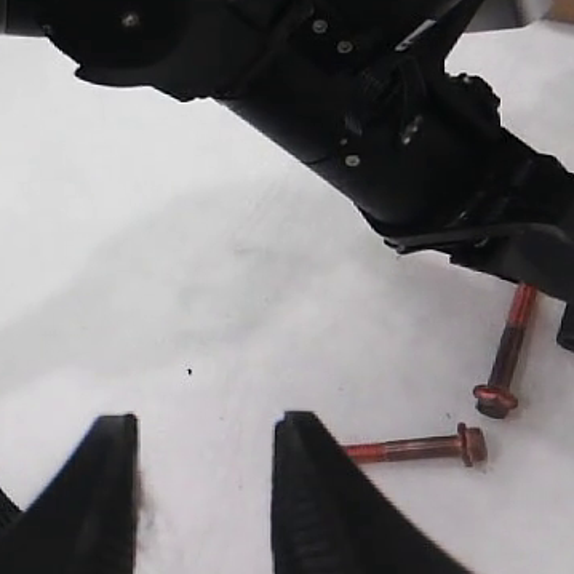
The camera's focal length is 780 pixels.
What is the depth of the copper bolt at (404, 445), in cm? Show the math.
True span ≈ 6.1 cm
Endpoints: (354, 445), (485, 445)
Span in pixels = 485 - 354 = 131 px
Distance = focal length × true span / span in pixels = 780 × 6.1 / 131 = 36.3 cm
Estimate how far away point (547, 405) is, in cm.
36.8
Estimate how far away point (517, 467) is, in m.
0.359
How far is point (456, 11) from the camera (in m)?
0.276
